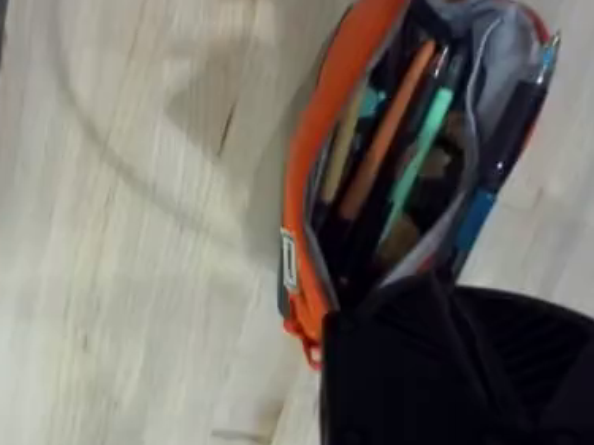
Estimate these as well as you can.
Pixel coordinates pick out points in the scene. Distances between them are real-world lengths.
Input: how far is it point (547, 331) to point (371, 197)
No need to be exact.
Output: approximately 18 cm
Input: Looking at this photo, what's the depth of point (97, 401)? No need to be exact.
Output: approximately 41 cm
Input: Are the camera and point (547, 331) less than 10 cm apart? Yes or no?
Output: no
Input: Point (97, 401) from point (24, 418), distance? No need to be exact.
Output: approximately 5 cm
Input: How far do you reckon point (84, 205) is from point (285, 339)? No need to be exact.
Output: approximately 16 cm
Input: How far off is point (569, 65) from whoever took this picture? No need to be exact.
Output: approximately 36 cm
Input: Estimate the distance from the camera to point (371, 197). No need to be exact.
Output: approximately 34 cm
